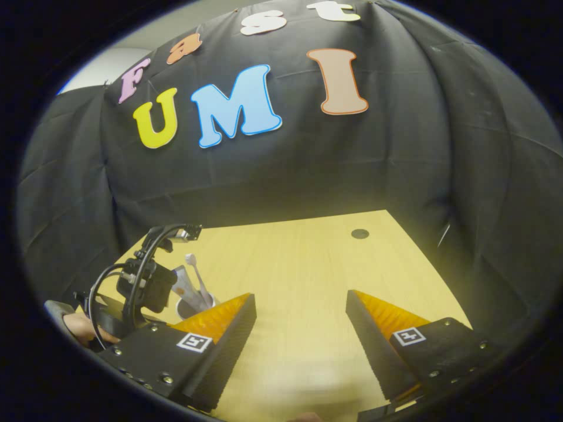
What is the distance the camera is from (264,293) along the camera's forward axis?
382 millimetres

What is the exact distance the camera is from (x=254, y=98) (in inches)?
21.19

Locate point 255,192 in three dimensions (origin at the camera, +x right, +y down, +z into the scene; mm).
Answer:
(-101, -81, 719)

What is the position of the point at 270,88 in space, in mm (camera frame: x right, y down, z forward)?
(-49, -469, 510)

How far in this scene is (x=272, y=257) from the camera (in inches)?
20.21

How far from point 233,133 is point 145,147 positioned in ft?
1.779

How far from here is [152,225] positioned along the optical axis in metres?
0.908

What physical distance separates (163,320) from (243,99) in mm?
772

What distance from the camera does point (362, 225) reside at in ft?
1.910

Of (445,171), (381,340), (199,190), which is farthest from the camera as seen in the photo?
(199,190)

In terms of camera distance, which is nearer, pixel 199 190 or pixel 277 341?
pixel 277 341

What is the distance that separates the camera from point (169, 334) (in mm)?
65

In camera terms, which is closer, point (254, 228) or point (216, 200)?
point (254, 228)

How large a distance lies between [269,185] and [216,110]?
15.78 inches

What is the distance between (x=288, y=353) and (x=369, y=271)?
0.274 metres

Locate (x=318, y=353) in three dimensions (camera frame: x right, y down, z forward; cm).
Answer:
(5.3, 26.5, 21.8)

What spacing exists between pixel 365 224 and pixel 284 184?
328mm

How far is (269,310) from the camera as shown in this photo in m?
0.332

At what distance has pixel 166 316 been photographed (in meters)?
0.299

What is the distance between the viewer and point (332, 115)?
52.6cm

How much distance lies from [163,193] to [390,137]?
1024 mm

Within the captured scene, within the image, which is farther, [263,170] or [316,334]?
[263,170]

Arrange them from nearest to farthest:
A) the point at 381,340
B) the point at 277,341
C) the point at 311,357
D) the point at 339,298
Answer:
the point at 381,340, the point at 311,357, the point at 277,341, the point at 339,298
